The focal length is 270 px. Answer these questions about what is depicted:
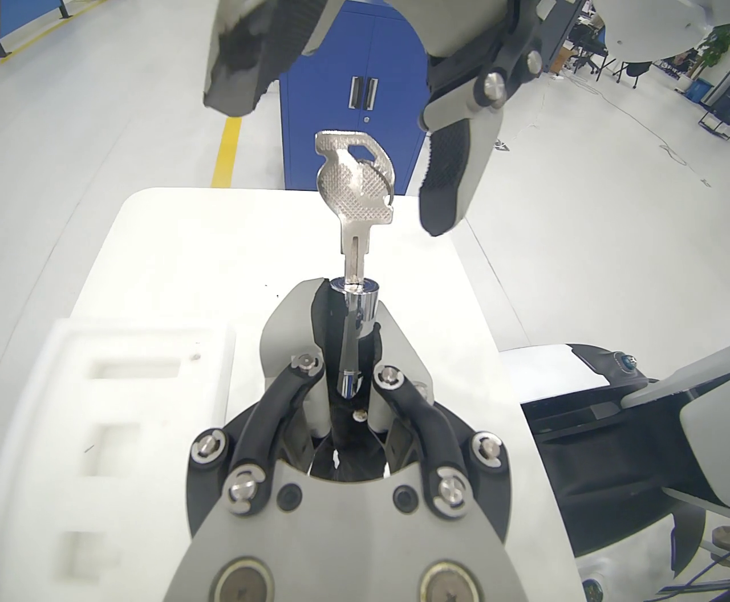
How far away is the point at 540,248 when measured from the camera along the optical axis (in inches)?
58.68

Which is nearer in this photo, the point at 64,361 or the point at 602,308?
the point at 64,361

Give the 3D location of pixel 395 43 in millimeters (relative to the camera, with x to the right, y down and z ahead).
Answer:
(157, -900, 883)

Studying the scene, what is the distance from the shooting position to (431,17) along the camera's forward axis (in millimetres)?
90

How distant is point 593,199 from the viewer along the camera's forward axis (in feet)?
6.057

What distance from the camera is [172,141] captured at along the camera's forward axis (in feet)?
5.046

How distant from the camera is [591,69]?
3.664 m

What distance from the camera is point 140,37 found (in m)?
2.410

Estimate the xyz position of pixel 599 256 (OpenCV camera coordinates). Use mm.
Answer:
(1456, -287, 1515)

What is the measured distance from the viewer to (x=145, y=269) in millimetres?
395

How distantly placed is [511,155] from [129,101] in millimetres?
2783

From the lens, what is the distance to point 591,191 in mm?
1899

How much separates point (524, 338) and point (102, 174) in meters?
2.197

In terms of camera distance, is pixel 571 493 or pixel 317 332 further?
pixel 571 493

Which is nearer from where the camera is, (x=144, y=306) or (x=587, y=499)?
(x=144, y=306)

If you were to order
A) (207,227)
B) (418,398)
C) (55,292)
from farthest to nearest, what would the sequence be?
(55,292) > (207,227) > (418,398)

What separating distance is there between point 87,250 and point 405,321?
4.506ft

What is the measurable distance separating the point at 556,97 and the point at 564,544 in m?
4.312

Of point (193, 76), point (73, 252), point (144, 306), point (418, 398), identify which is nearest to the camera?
point (418, 398)

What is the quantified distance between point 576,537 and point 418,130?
1394 millimetres

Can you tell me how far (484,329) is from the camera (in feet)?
1.376

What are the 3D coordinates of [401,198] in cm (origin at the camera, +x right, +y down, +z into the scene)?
(10.9, -22.7, 57.3)

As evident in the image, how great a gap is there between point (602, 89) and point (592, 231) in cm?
341.9
